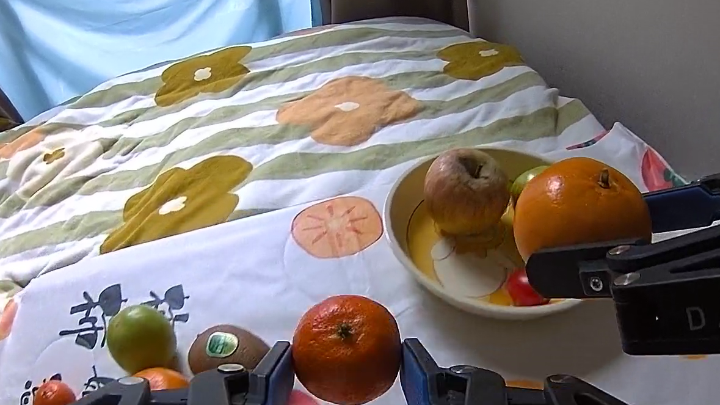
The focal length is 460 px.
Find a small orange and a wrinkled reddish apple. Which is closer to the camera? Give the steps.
Small orange: pixel (347, 341), depth ≈ 13.5 cm
Wrinkled reddish apple: pixel (466, 187), depth ≈ 33.8 cm
Depths: 13.5 < 33.8
Answer: small orange
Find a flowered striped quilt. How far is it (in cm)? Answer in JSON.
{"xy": [204, 140], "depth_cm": 88.4}
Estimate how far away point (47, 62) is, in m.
1.270
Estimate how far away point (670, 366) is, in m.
0.274
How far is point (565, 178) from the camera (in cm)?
15.9
